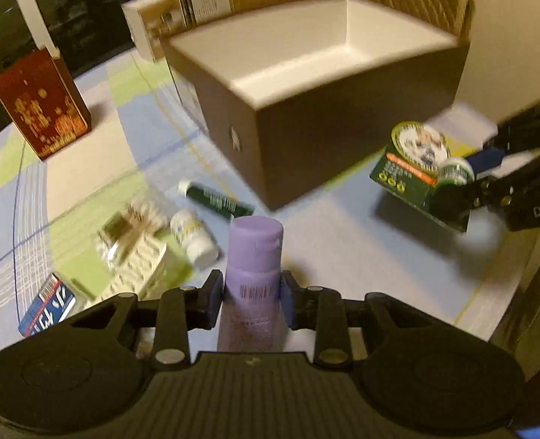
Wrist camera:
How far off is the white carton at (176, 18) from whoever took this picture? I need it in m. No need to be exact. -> 0.44
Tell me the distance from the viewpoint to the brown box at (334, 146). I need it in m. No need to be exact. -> 0.23
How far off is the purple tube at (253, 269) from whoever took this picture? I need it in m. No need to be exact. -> 0.13
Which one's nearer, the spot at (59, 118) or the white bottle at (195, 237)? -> white bottle at (195, 237)
